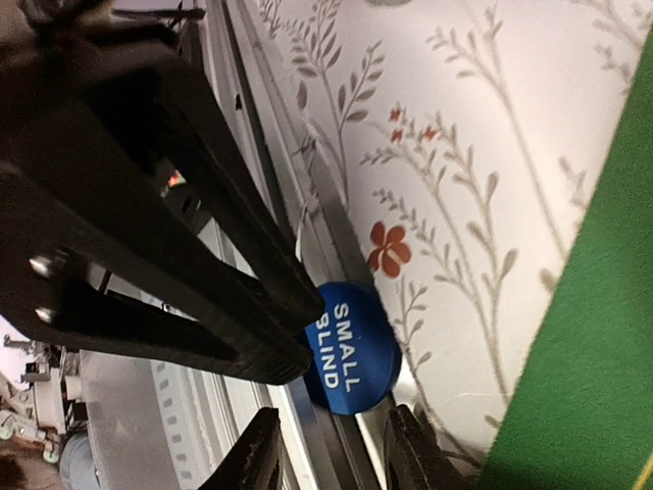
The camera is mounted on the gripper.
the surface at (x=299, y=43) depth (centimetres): 13.4
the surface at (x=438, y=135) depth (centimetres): 8.6
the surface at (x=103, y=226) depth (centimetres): 4.6
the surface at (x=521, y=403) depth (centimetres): 6.1
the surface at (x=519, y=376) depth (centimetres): 6.4
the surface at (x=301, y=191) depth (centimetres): 14.8
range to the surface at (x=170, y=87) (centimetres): 6.8
